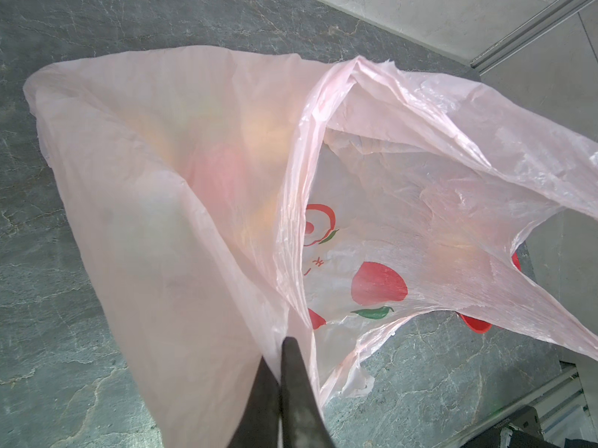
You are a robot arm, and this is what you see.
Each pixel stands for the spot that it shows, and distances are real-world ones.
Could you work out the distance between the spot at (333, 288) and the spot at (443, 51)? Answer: About 27.6 inches apart.
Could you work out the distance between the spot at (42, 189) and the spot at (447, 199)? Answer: About 14.2 inches apart.
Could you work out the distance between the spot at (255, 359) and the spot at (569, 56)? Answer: About 35.6 inches apart.
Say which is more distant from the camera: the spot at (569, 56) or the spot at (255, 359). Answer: The spot at (569, 56), it's more distant.
